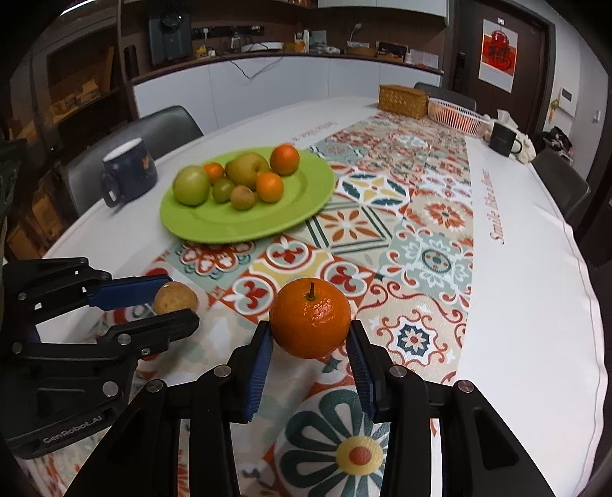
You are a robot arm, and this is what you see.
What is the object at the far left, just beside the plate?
A dark mug.
What is the true 3D distance from point (272, 218) to point (158, 173)?
Roughly 311 millimetres
Give me the depth of the point at (310, 295).
Roughly 100 millimetres
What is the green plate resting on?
The long dining table.
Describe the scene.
Black robotic grippers reach over a long white table with a colorful patterned tile design, one holding an orange and another holding a small round brownish item. A green plate of assorted fruit sits nearby, with mugs and baskets elsewhere on the table. Chairs line the sides, and a counter with white cabinets and a dark door are in the background.
